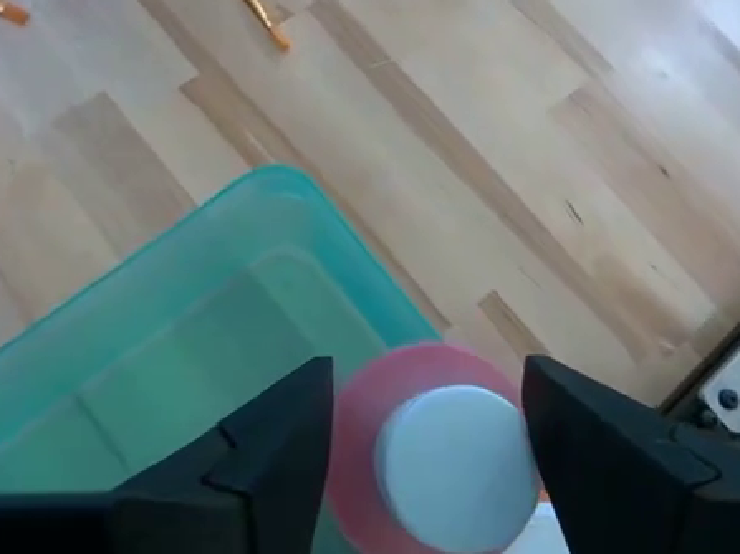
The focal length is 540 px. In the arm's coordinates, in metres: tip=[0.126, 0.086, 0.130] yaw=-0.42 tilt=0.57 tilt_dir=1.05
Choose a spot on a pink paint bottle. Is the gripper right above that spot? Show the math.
Pink paint bottle: at (358, 493)
Spot straight below the gripper: (441, 383)
Offset right in the image ≈ -0.017 m
Offset up in the image ≈ -0.022 m
Image right, in the arm's axes = (cos(yaw), sin(yaw)) = (cos(-0.42), sin(-0.42)) = (0.913, -0.408)
Image up, in the arm's axes = (-sin(yaw), cos(yaw)) = (0.408, 0.913)
Move = offset right * image right + offset up * image up = -0.017 * (0.913, -0.408) + (-0.022) * (0.408, 0.913) = (-0.024, -0.013) m
Goal = tip + move = (0.126, 0.086) + (-0.024, -0.013) = (0.102, 0.073) m
Distance to move = sqrt((-0.024)^2 + (-0.013)^2) = 0.027 m
Lined up (within 0.02 m)? 0.027 >= 0.02, so no
